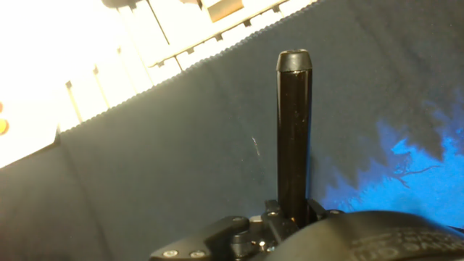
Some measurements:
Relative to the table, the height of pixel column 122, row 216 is 0.0cm.
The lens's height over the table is 43.1cm.
